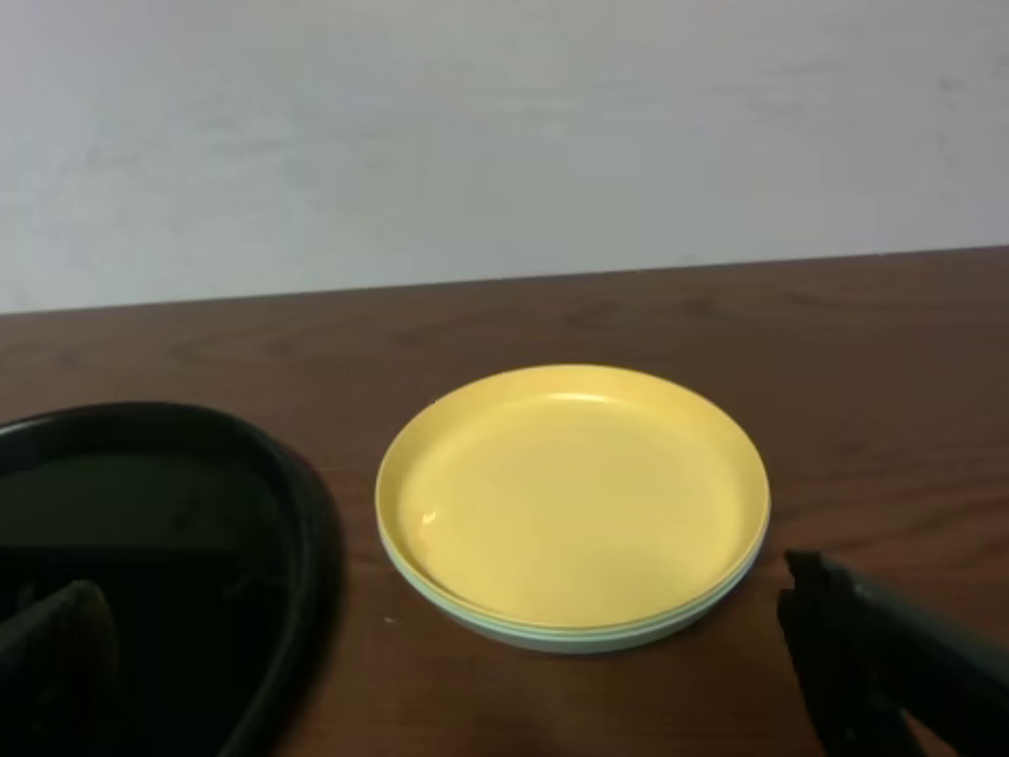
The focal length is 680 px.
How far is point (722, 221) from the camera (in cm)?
57.9
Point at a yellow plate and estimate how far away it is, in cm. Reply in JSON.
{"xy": [572, 493], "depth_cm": 35.5}
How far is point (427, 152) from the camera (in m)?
0.571
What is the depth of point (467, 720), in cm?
26.2
